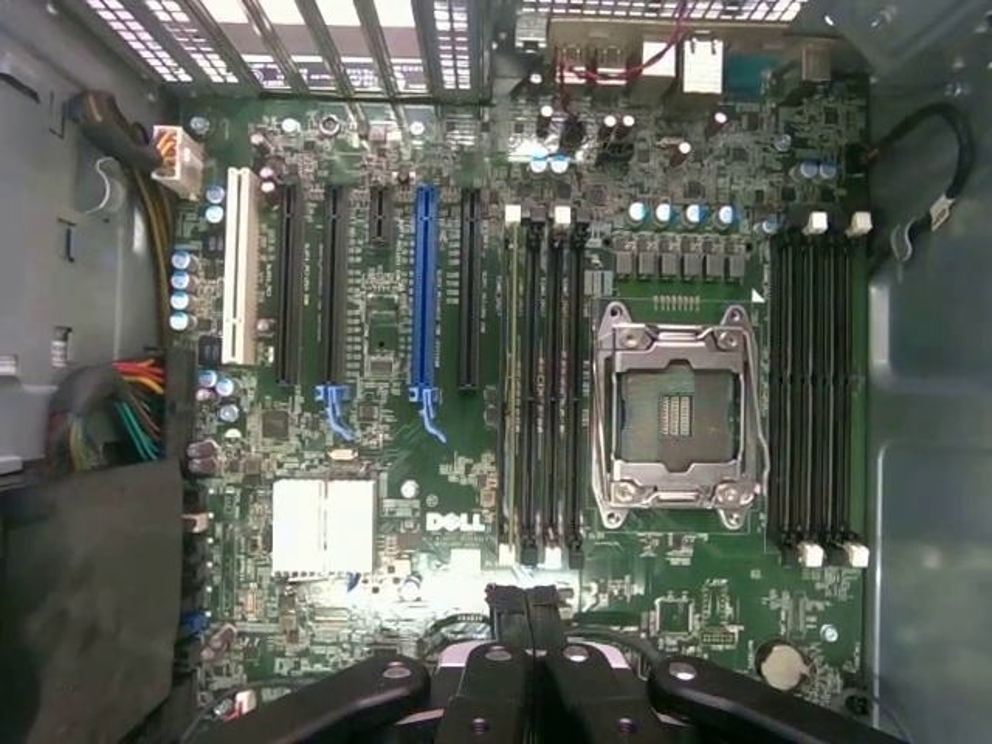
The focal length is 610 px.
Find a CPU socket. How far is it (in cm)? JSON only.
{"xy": [679, 442], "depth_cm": 27.9}
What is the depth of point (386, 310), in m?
0.280
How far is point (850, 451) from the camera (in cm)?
28.0
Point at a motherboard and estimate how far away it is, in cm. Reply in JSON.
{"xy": [515, 341], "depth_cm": 27.8}
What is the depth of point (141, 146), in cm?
23.8
